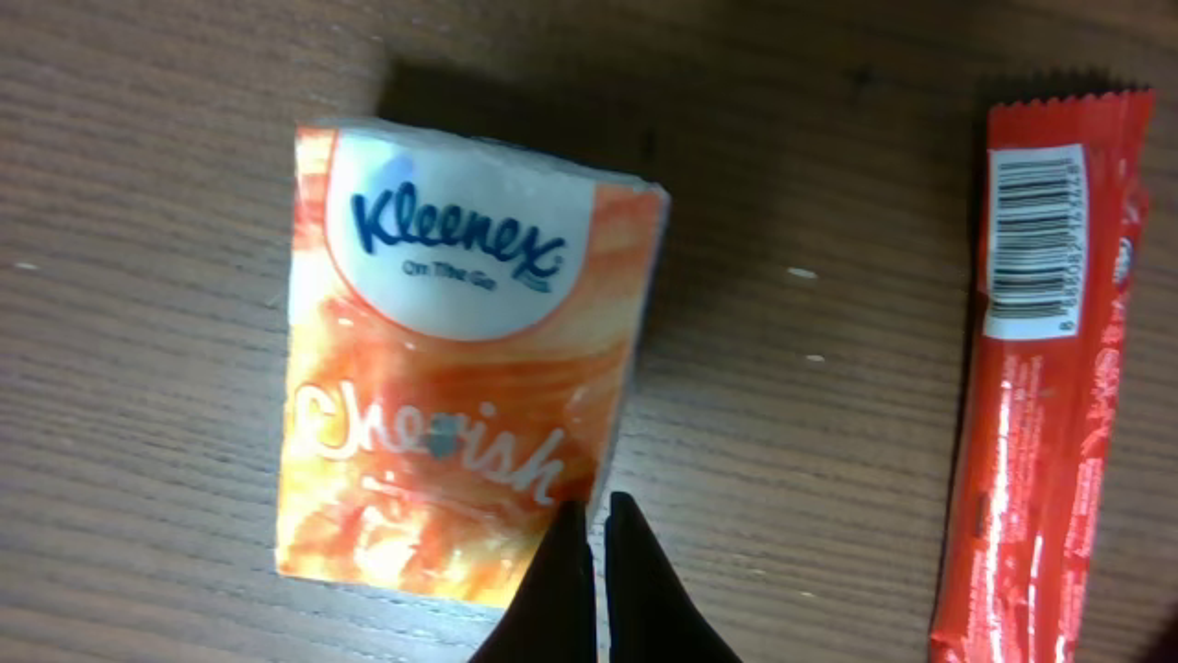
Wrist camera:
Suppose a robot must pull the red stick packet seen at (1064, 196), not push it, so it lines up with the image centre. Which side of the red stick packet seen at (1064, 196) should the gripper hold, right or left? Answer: Left.
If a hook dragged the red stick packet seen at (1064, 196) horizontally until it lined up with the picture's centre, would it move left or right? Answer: Left.
